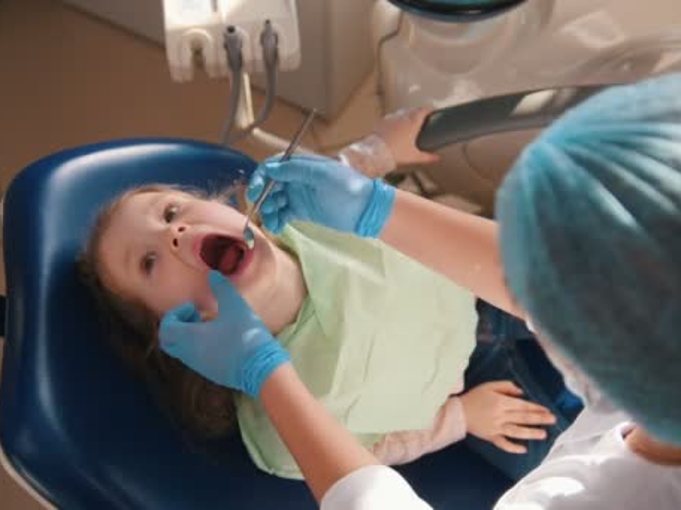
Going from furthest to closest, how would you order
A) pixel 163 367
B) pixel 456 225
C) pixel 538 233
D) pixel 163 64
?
pixel 163 64, pixel 163 367, pixel 456 225, pixel 538 233

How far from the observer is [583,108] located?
0.66 m

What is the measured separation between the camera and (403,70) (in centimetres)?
124

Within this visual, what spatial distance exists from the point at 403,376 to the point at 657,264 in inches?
25.3

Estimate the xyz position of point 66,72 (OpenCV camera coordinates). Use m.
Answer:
(-0.71, -0.48, 2.22)

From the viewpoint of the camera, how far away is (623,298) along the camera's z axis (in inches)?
23.2

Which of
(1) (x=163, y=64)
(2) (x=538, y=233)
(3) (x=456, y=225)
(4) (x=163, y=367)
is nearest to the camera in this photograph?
(2) (x=538, y=233)

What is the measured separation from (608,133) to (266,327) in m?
0.63

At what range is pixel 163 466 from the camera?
1.03 m

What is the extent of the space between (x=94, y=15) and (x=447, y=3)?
1586mm

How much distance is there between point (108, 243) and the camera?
1.16 metres

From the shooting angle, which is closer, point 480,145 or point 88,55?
point 480,145

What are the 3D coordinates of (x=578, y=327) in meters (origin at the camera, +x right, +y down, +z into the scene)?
(0.17, 0.05, 0.62)

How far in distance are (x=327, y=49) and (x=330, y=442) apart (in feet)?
3.71

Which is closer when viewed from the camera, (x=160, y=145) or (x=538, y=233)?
(x=538, y=233)

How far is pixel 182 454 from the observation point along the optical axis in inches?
41.6

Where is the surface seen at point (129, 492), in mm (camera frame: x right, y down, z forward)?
(-243, 274, 982)

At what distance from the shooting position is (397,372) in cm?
118

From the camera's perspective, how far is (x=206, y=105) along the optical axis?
7.03ft

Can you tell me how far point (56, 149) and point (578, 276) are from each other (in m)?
1.75

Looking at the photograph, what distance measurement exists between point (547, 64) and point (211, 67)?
18.2 inches

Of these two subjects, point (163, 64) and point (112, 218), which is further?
point (163, 64)

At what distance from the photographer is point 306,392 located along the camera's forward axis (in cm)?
96
